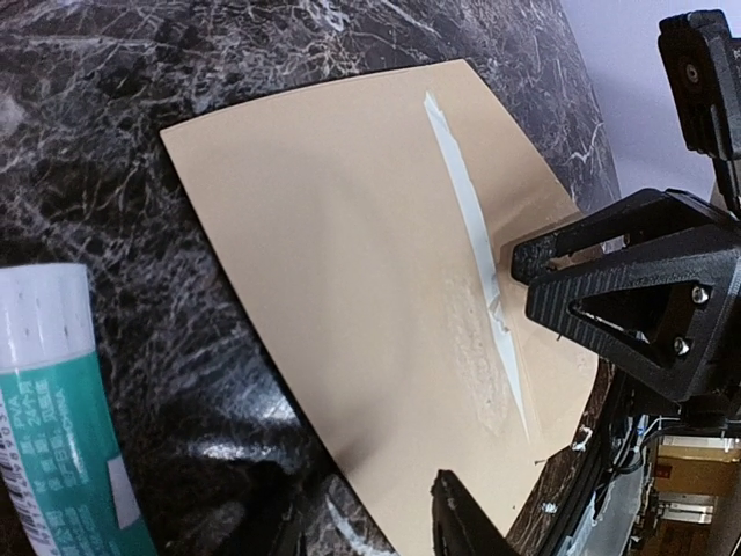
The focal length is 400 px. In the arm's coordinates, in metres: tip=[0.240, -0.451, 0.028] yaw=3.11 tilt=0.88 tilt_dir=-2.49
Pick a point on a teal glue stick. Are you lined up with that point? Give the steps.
Teal glue stick: at (63, 469)
Where the gripper would land if it went straight down: (332, 473)
Gap right in the picture: about -0.070 m
Gap up in the picture: about 0.022 m
Picture right, in the arm's axes = (cos(yaw), sin(yaw)) = (cos(3.11), sin(3.11)) = (-1.000, 0.032)
Picture up, in the arm's axes = (-sin(yaw), cos(yaw)) = (-0.032, -1.000)
Move = gap right * picture right + gap up * picture up = -0.070 * (-1.000, 0.032) + 0.022 * (-0.032, -1.000) = (0.069, -0.024) m
Target = tip + move = (0.240, -0.451) + (0.069, -0.024) = (0.309, -0.475) m
Length of the move = sqrt(0.069^2 + (-0.024)^2) = 0.073 m
Lined up (within 0.02 m)? 0.073 >= 0.02, so no
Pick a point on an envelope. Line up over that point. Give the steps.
Envelope: at (364, 205)
Where the gripper would land if it went straight down: (332, 473)
Gap right in the picture: about 0.011 m
Gap up in the picture: about 0.077 m
Picture right, in the arm's axes = (cos(yaw), sin(yaw)) = (cos(3.11), sin(3.11)) = (-1.000, 0.032)
Picture up, in the arm's axes = (-sin(yaw), cos(yaw)) = (-0.032, -1.000)
Move = gap right * picture right + gap up * picture up = 0.011 * (-1.000, 0.032) + 0.077 * (-0.032, -1.000) = (-0.013, -0.077) m
Target = tip + move = (0.240, -0.451) + (-0.013, -0.077) = (0.227, -0.528) m
Length of the move = sqrt((-0.013)^2 + (-0.077)^2) = 0.078 m
Already lined up (within 0.02 m)? 0.078 >= 0.02, so no
